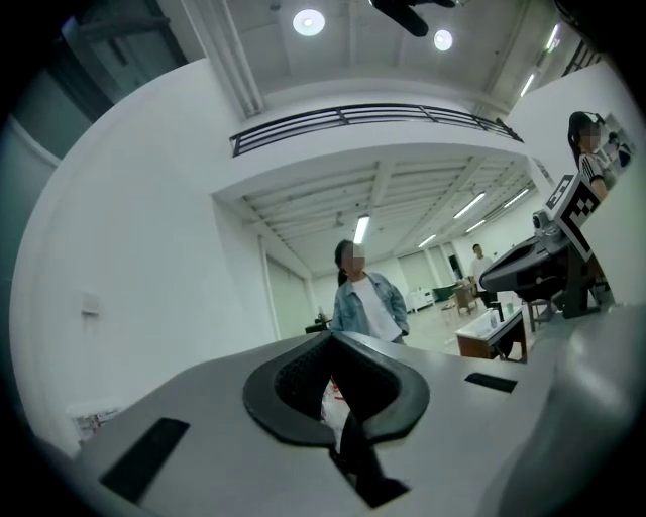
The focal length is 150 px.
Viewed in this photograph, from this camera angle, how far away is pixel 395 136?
130.6 centimetres

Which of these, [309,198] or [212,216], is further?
[309,198]

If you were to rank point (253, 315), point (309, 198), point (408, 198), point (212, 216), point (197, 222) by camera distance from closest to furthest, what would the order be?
point (197, 222)
point (212, 216)
point (253, 315)
point (309, 198)
point (408, 198)

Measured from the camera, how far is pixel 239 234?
1765mm

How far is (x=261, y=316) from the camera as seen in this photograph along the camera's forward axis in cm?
178.4

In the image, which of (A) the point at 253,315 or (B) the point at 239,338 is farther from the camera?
(A) the point at 253,315

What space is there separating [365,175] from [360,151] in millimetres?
692

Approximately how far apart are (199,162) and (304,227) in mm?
2041

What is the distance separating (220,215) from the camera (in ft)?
4.621

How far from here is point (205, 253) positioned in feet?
3.573

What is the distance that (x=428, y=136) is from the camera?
130.1cm

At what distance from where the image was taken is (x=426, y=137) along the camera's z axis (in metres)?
1.297

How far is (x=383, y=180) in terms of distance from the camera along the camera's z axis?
1897 mm

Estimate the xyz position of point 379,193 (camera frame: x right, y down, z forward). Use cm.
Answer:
(79.1, -99.5, 218.0)

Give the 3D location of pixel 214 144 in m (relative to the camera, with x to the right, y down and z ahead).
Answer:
(-1.376, -1.383, 1.354)

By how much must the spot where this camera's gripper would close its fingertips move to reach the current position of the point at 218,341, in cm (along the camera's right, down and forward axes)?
(-85.0, 59.6, 83.9)

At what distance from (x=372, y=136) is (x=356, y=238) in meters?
2.128

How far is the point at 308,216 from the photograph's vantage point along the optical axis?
103.02 inches

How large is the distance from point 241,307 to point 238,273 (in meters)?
0.381

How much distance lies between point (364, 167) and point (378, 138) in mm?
518

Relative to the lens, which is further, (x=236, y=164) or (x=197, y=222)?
(x=236, y=164)

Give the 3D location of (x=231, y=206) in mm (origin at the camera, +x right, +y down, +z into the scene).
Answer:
(-1150, -621, 1611)

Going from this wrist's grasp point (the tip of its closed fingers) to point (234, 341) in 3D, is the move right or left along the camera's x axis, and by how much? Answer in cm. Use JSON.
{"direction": "left", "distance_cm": 82.6}

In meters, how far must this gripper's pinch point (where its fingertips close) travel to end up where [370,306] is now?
0.926

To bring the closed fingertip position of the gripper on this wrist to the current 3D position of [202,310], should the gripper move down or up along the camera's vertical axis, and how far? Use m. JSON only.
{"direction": "down", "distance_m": 0.331}

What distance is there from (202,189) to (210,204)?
16.8 centimetres

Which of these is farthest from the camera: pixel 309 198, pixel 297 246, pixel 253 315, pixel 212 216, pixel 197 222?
pixel 297 246
